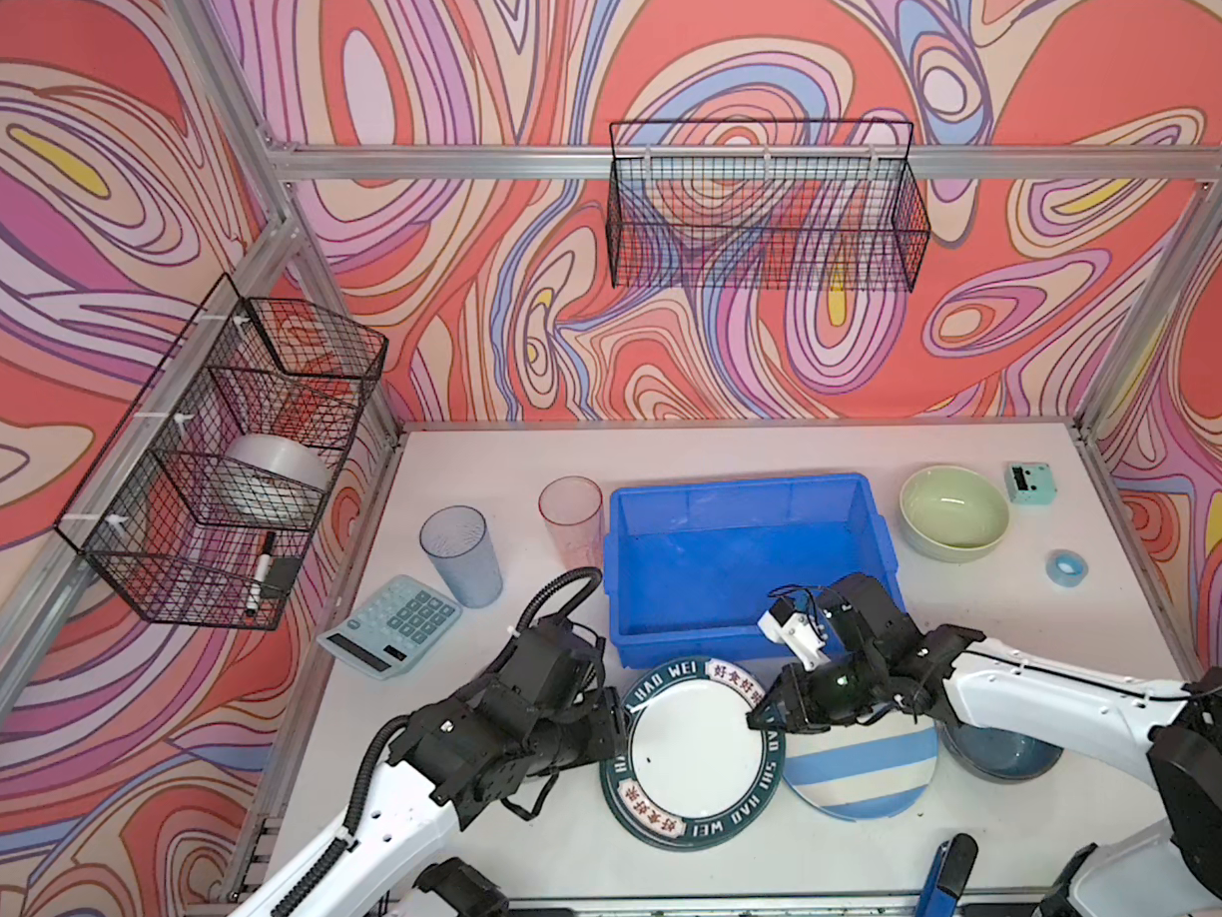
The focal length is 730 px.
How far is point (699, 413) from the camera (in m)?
1.272
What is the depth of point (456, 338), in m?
1.148
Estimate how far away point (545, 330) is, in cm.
114.4
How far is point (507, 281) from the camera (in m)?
1.077
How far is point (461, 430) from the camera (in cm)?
126.5
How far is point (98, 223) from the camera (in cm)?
67.7
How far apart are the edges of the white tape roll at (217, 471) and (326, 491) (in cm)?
9.8
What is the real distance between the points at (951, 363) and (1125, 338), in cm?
26.3
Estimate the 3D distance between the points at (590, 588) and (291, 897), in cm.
31.4
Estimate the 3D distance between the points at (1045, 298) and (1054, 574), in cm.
42.3
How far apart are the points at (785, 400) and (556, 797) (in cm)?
72.7
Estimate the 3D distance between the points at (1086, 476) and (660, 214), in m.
0.787
